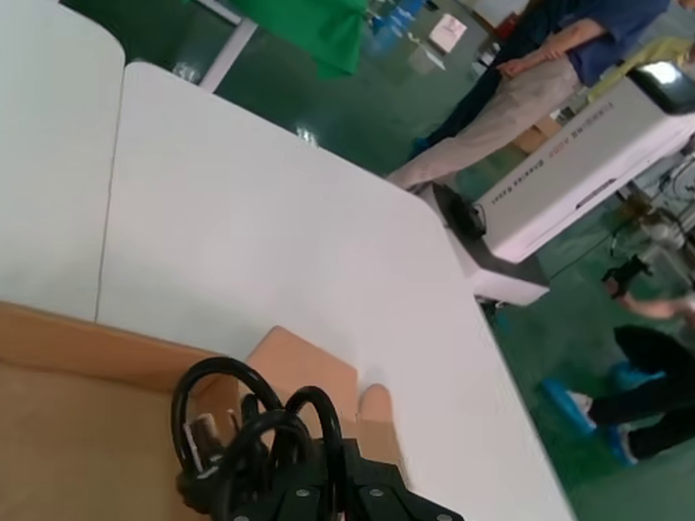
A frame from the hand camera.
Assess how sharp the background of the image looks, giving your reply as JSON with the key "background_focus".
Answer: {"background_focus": "soft and somewhat blurry"}
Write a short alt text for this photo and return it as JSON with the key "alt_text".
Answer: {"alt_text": "Tilted view of a white table with an open cardboard box and a black gripper, with people and a white machine on a green floor behind"}
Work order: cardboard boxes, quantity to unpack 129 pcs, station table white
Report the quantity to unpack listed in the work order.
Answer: The quantity to unpack is 129 pcs.
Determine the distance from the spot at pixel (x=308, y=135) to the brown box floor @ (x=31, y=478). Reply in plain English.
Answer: 2.16 metres or so.
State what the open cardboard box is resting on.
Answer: The open cardboard box is resting on the white table.
